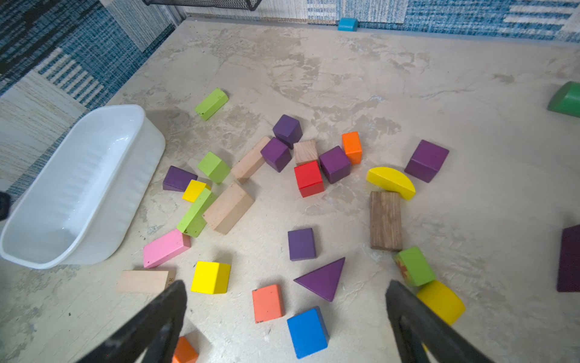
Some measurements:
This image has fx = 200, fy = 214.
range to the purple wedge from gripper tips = 4.7 inches.
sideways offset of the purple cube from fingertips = Right 0.6 inches.
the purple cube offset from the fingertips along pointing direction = 4.6 inches.
